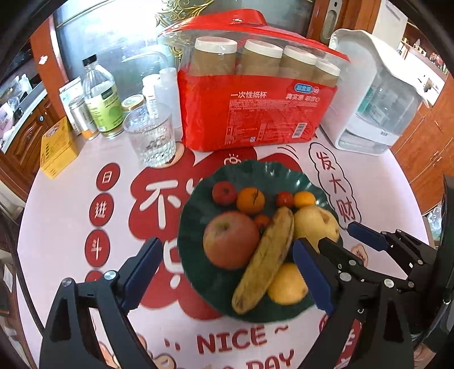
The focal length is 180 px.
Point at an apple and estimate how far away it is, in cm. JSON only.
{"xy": [231, 240], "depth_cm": 17.9}
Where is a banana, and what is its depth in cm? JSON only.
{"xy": [267, 261], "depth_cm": 16.5}
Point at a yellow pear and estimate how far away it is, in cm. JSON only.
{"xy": [315, 224], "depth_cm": 19.3}
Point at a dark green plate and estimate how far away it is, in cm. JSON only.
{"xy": [255, 170], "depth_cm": 27.3}
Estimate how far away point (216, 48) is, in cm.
15.4
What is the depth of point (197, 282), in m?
0.185
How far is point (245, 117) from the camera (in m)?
0.250
